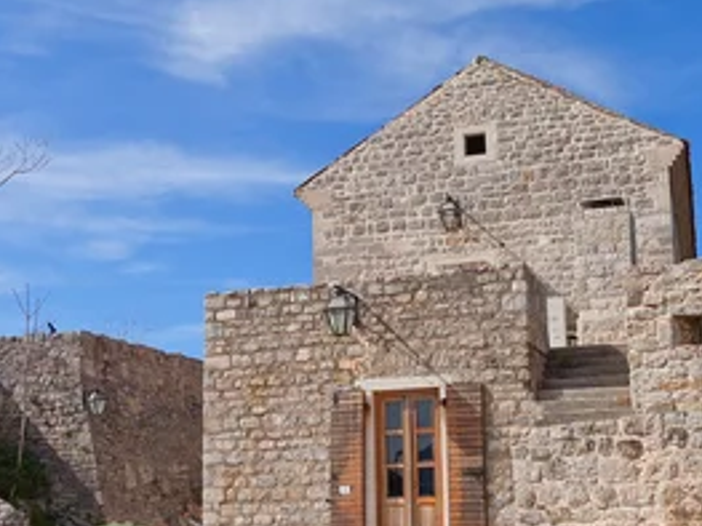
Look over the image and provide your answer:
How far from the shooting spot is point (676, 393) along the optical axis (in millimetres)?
9758

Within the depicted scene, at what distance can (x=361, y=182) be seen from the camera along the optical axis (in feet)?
59.7

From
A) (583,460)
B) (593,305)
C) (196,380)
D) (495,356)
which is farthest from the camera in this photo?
(196,380)

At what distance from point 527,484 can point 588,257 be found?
716 cm

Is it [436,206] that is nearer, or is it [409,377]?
[409,377]

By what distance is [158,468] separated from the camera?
20.5 meters

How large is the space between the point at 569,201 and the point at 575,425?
7.49 m

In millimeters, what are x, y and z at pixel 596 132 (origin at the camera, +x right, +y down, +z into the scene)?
(3683, -1961, 16963)

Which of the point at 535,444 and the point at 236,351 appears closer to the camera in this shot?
the point at 535,444

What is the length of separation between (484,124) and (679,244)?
11.5 feet

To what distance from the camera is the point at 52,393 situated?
769 inches

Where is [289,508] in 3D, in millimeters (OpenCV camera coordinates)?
(-658, 2684, 12638)

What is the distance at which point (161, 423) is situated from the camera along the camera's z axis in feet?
68.8

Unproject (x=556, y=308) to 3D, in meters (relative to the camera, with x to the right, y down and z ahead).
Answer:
(2.98, 0.66, 16.43)

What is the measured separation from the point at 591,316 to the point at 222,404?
5839mm

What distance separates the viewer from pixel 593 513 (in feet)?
31.6

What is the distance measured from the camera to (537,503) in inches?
390

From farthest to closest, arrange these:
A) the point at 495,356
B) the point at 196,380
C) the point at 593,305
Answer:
the point at 196,380 > the point at 593,305 > the point at 495,356

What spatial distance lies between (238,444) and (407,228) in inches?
228

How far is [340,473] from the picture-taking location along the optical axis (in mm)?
12307

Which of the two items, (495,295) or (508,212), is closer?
(495,295)

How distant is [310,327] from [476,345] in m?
1.99

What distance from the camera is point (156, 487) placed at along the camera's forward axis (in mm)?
20295
